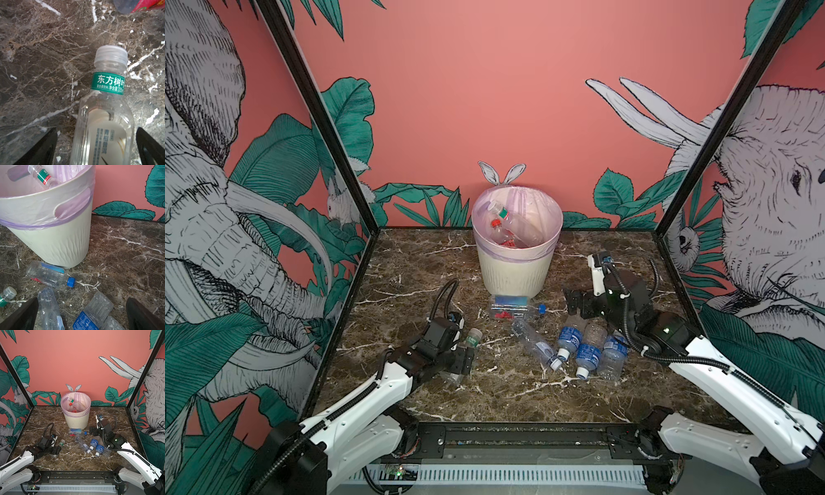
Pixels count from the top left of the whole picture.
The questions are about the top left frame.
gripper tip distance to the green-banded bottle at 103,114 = 1.0 in.
